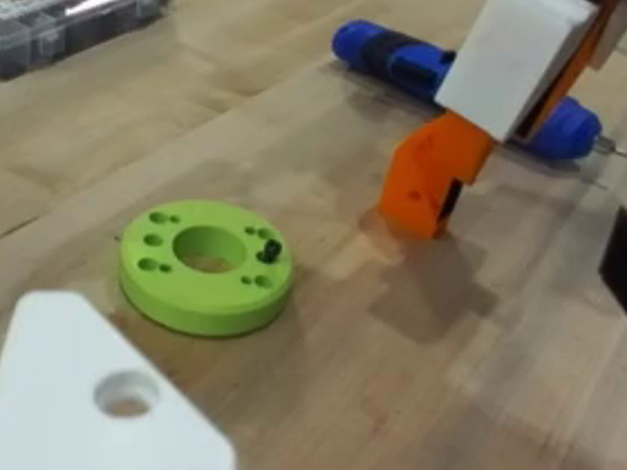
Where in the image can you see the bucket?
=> not in view
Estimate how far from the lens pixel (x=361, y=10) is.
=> 740 mm
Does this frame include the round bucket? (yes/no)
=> no
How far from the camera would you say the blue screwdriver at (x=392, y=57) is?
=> 606 mm
